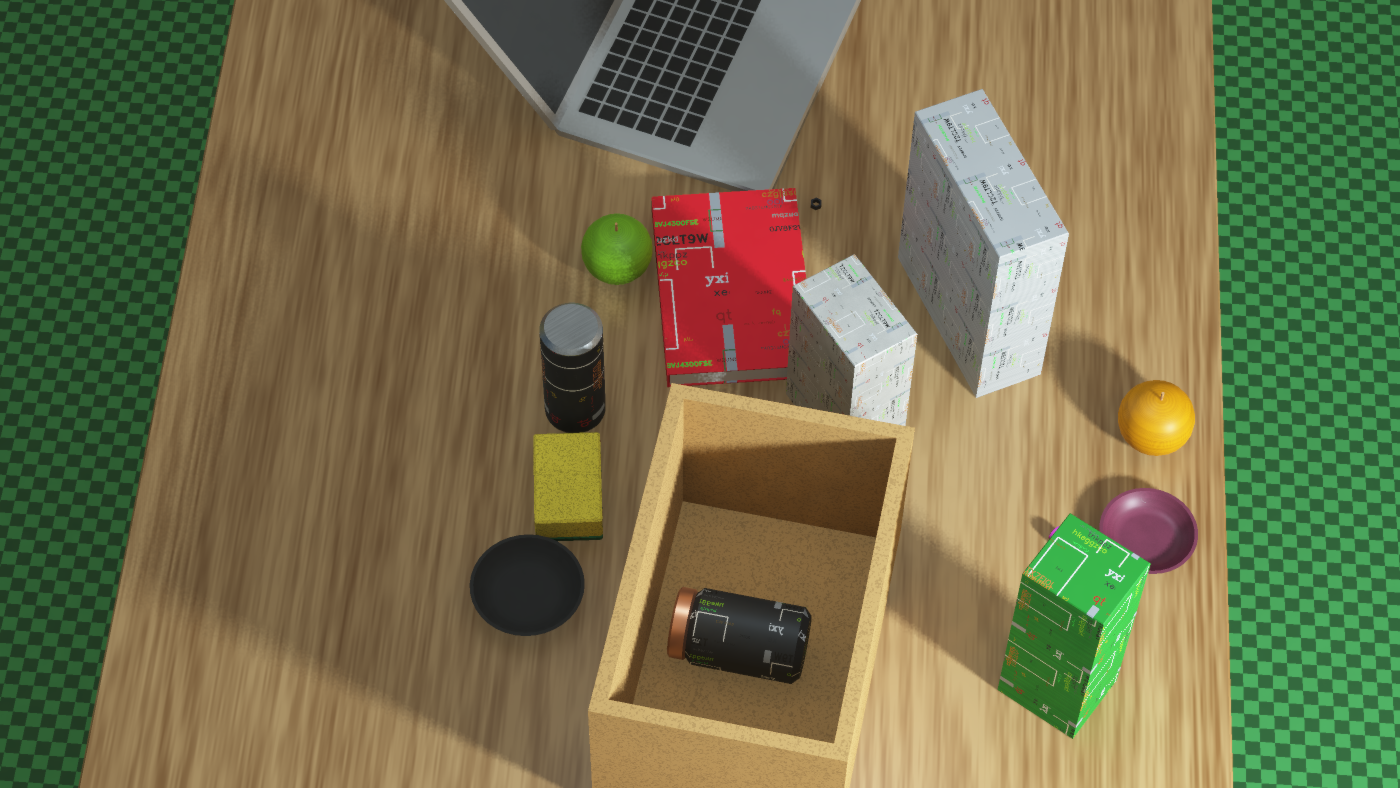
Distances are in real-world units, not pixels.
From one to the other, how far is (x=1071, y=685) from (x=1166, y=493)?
0.249m

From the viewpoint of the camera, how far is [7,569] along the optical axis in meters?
3.403

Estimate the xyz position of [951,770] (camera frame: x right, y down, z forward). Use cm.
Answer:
(20.4, 30.6, 238.8)

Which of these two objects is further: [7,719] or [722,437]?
[7,719]

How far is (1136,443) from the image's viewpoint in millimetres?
2516

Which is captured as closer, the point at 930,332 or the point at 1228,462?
the point at 930,332

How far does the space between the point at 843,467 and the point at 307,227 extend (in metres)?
0.578

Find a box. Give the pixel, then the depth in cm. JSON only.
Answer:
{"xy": [849, 346], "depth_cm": 240.0}

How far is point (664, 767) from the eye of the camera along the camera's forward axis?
7.491 ft

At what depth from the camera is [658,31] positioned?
277.2cm

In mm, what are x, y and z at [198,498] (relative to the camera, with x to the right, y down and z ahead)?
(-430, 90, 2516)

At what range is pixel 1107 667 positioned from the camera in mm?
2354

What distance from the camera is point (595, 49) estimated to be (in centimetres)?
275.9

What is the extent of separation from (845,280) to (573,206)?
350 mm

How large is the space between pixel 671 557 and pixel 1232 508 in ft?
3.843

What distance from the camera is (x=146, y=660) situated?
2434mm

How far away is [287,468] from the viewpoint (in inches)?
99.69

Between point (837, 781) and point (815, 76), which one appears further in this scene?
point (815, 76)

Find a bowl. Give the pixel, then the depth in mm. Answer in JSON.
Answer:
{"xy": [527, 585], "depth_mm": 2469}
